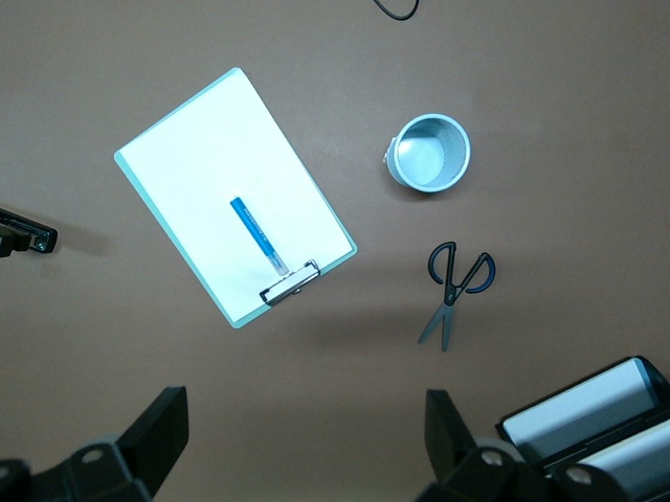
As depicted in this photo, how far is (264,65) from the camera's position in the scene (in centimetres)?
55.6

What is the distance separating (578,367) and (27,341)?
842 mm

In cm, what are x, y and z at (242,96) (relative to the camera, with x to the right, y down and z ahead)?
(-13.2, -21.7, 56.1)

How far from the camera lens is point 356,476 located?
2.096 ft

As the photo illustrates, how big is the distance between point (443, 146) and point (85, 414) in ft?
2.223

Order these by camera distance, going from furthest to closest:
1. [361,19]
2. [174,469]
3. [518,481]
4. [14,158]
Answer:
[174,469] → [14,158] → [361,19] → [518,481]

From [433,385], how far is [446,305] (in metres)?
0.126

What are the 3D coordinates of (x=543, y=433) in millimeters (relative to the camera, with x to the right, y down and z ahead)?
(308, 270, 599)

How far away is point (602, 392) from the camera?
0.590 metres

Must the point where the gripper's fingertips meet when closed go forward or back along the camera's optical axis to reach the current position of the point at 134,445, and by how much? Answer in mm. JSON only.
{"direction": "back", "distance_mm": 51}

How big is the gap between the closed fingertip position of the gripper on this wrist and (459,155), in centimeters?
40.9

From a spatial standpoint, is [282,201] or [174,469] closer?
[282,201]

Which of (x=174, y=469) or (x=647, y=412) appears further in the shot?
(x=174, y=469)

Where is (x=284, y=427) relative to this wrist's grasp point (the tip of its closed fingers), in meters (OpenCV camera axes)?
(-0.072, 0.213, 0.466)

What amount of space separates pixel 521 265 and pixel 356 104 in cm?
33.1

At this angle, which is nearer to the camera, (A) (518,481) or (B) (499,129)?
(A) (518,481)

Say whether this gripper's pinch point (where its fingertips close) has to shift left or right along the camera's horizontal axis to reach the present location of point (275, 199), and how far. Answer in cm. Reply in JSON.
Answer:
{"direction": "left", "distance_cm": 7.7}

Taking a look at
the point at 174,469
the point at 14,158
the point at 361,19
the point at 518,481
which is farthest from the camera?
the point at 174,469

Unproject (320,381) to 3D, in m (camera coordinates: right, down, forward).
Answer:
(-0.025, 0.196, 0.618)

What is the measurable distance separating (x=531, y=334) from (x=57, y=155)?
741mm

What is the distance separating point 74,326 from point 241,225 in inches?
12.01

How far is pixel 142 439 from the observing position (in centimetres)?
11.5

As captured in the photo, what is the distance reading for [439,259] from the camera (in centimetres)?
58.7

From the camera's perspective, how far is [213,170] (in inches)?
22.67

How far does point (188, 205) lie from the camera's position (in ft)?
1.914

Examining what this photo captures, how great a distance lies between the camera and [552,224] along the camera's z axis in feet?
1.896

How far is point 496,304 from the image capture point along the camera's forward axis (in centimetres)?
59.6
